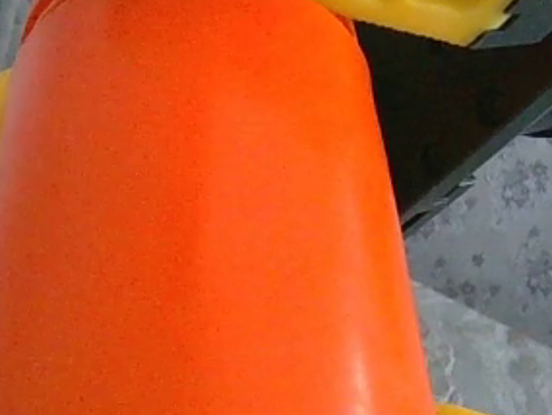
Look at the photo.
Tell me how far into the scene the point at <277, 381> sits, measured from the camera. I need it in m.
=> Approx. 0.064 meters.
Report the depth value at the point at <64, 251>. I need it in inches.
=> Approx. 2.7 inches.
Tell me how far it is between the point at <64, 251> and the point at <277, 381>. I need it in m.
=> Approx. 0.022 meters.
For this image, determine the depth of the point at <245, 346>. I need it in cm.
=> Approx. 6.5 centimeters.
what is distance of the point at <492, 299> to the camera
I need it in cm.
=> Approx. 73.6 centimeters.
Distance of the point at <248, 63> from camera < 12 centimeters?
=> Yes.
